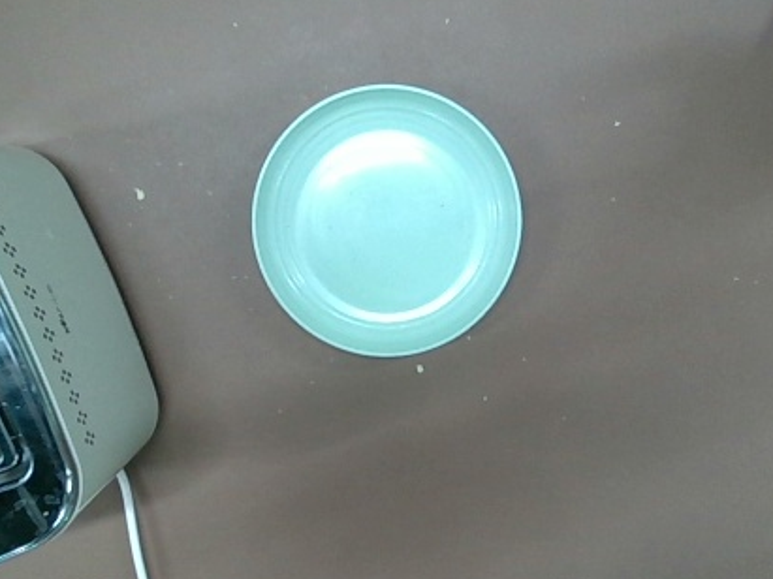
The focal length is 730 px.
the pale green plate physical width	200mm
the pale green plate depth estimate	551mm
depth of the toaster	429mm
